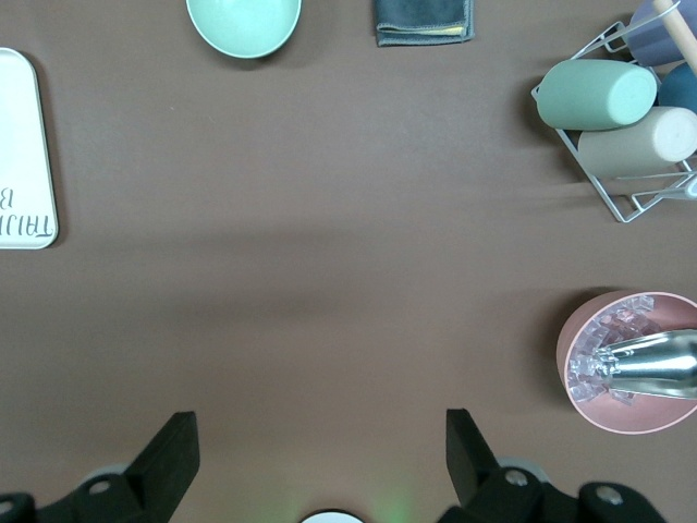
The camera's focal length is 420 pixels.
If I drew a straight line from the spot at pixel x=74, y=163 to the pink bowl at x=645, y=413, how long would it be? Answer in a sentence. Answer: The distance from the spot at pixel x=74, y=163 to the pink bowl at x=645, y=413 is 86.8 centimetres.
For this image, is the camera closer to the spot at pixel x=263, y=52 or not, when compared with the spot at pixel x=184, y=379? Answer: yes
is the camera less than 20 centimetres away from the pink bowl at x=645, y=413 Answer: no
